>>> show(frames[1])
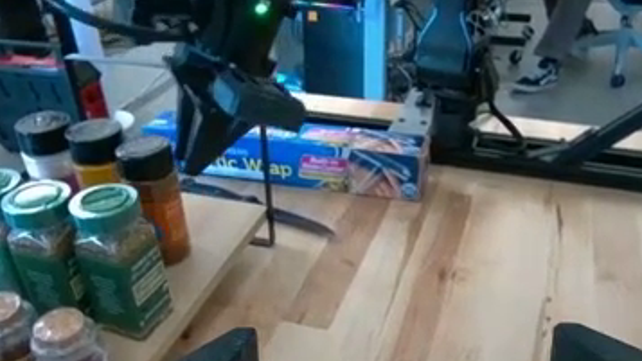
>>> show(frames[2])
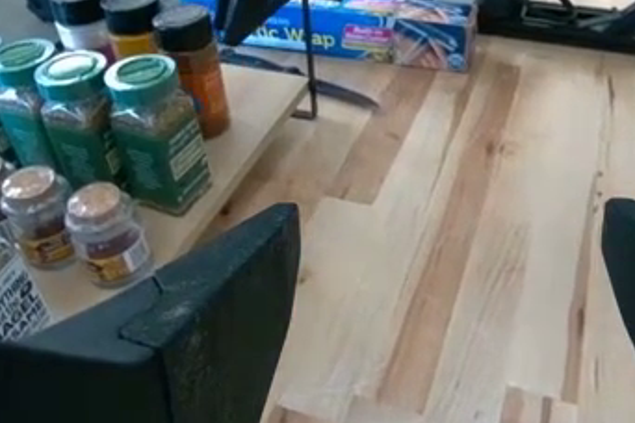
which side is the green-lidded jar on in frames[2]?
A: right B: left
B
